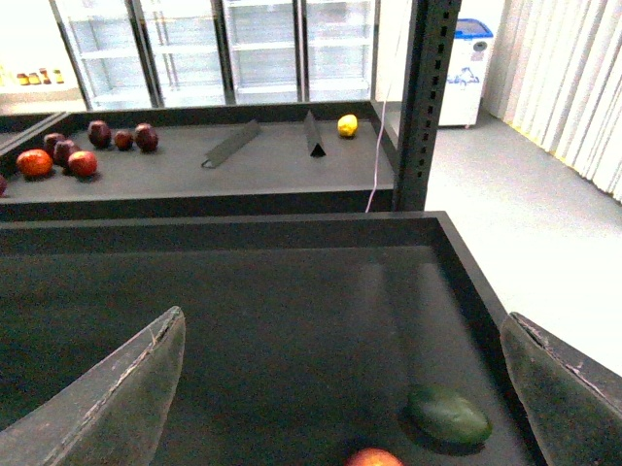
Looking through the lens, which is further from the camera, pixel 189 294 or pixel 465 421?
pixel 189 294

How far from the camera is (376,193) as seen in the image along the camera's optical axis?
0.87 metres

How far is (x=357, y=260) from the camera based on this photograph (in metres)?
0.78

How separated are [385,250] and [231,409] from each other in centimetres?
43.9

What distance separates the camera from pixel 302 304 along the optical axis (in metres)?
0.68

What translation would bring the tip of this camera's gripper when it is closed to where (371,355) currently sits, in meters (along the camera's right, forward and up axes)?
(0.083, 0.482, -0.156)

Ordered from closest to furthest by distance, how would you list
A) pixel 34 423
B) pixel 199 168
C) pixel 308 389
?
1. pixel 34 423
2. pixel 308 389
3. pixel 199 168

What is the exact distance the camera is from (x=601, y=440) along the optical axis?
0.231 ft

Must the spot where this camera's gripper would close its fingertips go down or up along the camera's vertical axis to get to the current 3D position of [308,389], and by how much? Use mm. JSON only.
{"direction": "down", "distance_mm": 189}

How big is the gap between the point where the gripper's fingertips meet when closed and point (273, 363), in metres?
0.51

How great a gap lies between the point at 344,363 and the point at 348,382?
33 millimetres

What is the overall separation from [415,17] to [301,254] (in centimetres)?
46.8

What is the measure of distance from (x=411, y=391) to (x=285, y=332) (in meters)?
0.22

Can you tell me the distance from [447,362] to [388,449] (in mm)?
167

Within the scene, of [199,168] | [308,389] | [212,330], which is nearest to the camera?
[308,389]

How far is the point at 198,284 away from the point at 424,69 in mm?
549

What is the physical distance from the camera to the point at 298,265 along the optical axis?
2.518 feet

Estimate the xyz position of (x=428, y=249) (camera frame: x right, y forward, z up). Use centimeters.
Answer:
(24.2, 80.1, -2.6)

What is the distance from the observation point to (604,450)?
70mm

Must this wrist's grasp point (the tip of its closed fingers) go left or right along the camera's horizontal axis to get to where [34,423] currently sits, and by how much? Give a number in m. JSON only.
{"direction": "left", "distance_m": 0.053}

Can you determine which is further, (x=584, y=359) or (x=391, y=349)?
(x=391, y=349)

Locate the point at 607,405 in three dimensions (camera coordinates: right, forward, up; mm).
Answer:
(53, 68, -30)

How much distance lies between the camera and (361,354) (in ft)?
1.92

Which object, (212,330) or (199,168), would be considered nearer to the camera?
(212,330)

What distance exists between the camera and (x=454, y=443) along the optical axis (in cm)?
46.5

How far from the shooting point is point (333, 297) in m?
0.69

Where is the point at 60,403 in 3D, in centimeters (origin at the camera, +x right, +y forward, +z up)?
(-4.3, 6.6, -2.9)
